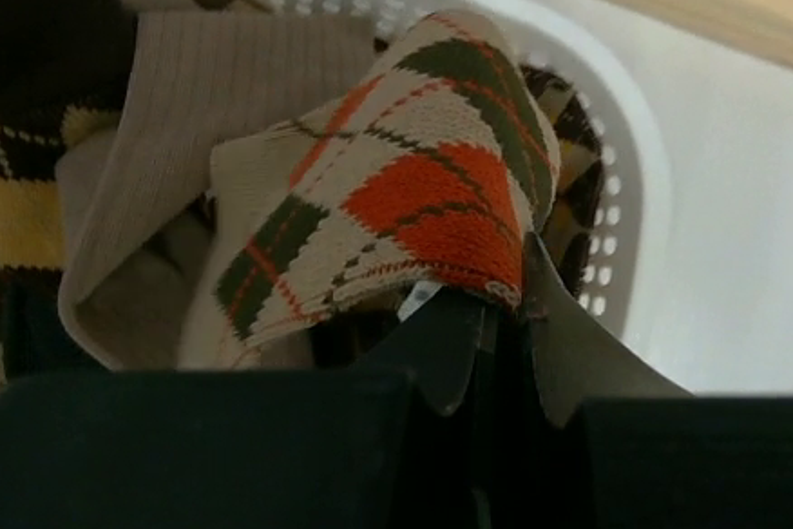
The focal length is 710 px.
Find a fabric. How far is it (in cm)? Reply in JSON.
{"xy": [221, 76], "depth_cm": 21.1}
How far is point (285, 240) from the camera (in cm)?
13.2
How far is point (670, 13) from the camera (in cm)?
34.2
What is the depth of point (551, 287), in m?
0.112
